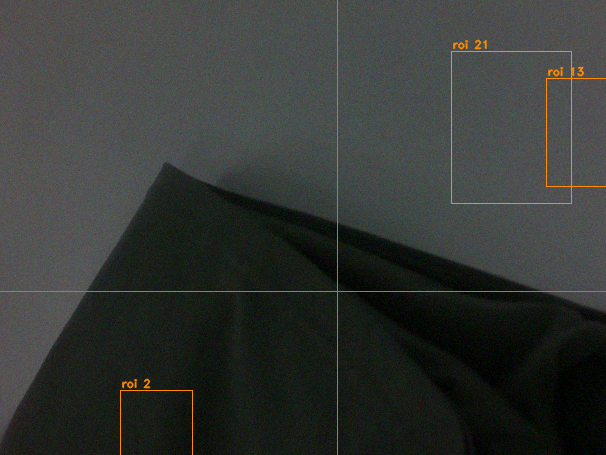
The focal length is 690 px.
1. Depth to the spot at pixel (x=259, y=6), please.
374 millimeters
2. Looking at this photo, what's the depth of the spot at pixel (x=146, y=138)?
390 millimeters
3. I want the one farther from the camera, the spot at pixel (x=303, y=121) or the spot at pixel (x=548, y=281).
the spot at pixel (x=303, y=121)
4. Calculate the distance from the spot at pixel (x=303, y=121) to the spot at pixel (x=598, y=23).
131 millimeters
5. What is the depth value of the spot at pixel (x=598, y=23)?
262 millimeters
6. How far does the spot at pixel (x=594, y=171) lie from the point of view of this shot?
244 millimeters
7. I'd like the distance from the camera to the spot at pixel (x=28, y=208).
430 millimeters
